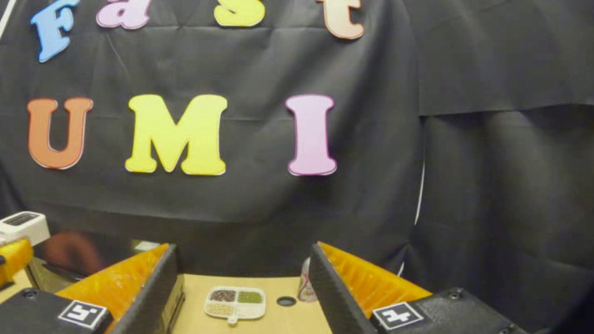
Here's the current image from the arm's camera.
Query: Find the distance between pixel 50,165 and the camera.
Result: 0.637 m
Query: I'd like the distance from the camera to pixel 178,3.
Result: 0.750 m
Query: What's the camera depth reading for pixel 81,145?
Result: 0.671 m
Query: How far is pixel 346,200 away from pixel 330,173?
Result: 0.122 m
Query: What's the z-distance of pixel 359,8 from the camera?
Result: 0.896 m
Query: How long would a straight line from pixel 178,3 to pixel 50,165 be?
Result: 0.861 m
Query: From this vantage point, how far off is pixel 330,173?
Result: 0.875 m
